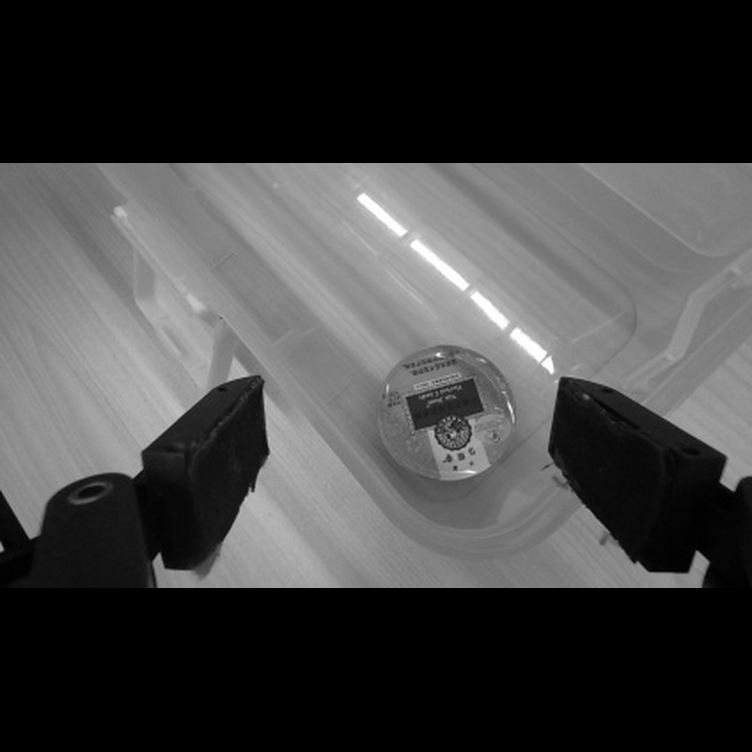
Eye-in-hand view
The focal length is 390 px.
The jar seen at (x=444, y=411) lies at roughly 193mm from the camera.
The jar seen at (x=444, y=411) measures 66mm across.
